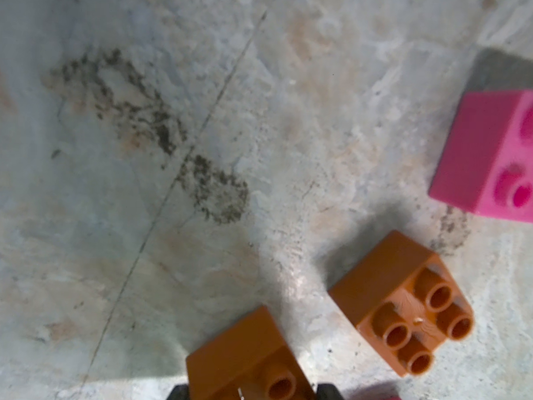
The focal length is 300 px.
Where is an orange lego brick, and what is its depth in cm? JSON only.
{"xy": [400, 298], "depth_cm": 9.0}
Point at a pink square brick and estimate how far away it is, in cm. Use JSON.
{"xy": [523, 138], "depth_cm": 7.9}
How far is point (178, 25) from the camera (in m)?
0.07
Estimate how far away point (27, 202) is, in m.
0.08
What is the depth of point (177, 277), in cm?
9.4
